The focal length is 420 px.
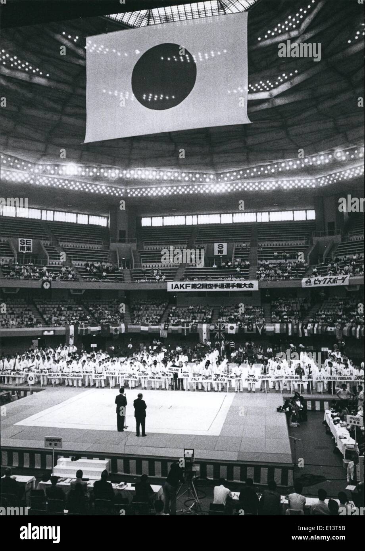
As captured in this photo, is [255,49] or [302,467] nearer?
[302,467]

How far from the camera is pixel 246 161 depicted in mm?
30016

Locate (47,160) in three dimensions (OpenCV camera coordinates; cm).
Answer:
(-947, -810, 2941)

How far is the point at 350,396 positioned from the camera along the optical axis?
14.8 m

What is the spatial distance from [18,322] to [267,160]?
65.9 ft

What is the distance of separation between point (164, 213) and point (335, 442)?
26320 millimetres

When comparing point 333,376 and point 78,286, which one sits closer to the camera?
point 333,376

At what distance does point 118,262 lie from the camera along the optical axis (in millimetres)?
33781

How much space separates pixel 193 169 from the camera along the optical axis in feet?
103

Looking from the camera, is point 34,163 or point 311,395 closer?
point 311,395

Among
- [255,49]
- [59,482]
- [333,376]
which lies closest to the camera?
[59,482]

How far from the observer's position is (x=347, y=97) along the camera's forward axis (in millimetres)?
22859

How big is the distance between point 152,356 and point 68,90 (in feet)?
51.7

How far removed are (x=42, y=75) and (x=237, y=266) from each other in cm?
1697

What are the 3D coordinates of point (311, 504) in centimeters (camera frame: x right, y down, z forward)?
(226, 403, 734)

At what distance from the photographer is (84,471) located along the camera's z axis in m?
9.89

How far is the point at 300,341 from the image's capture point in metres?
27.1

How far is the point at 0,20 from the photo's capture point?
326 inches

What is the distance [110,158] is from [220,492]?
26.6 m

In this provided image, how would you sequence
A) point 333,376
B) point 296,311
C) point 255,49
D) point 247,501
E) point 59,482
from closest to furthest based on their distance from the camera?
point 247,501 < point 59,482 < point 333,376 < point 255,49 < point 296,311

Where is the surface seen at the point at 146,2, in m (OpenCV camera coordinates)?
(-0.68, -5.10, 7.82)

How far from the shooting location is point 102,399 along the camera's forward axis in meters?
17.1

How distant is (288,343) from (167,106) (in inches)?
791
